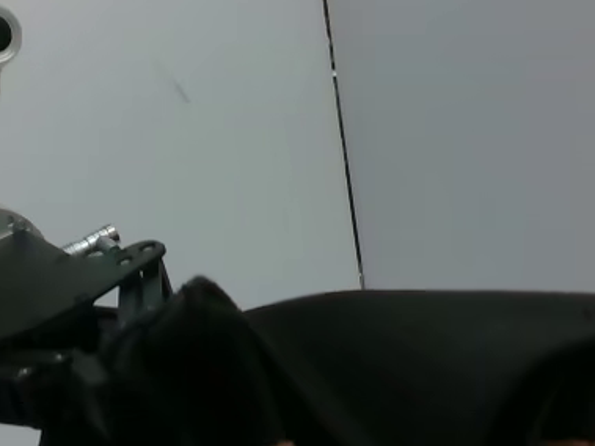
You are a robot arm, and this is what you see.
1. Can you tell how far pixel (93, 164) is from the camera (mm)? Just the number.
845
2. Can you tell how far pixel (283, 281) is from the camera (mm)? Just the number.
929
3. Can you tell how far pixel (517, 281) is from the camera (mm)? Just the number.
782
4. Can you tell how far pixel (556, 148) is from the camera (mm)? Just the number.
732
5. Can you tell how far pixel (171, 127) is from the camera (mm)? Just the number.
878
6. Can you tell how far pixel (366, 106) is from the camera (mm)? Just the number.
925
7. Now find how far pixel (476, 159) is from pixel (556, 148). Report lengths in mm. Just the number.
87
8. From the viewpoint of this shot, is pixel (476, 159) under 1000 mm away? Return a boolean.
true
